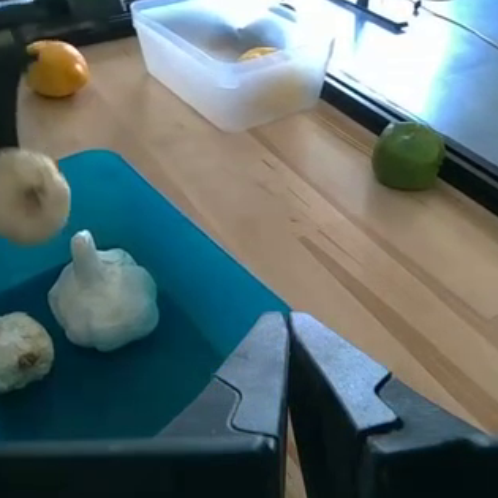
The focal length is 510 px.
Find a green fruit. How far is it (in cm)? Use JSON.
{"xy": [410, 152], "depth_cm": 37.2}
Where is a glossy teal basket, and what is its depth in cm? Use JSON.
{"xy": [111, 396], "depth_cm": 25.8}
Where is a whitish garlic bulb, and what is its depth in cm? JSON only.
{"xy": [19, 190], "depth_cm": 21.6}
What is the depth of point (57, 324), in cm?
28.9
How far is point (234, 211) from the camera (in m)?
0.371
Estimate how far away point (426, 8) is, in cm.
324.1
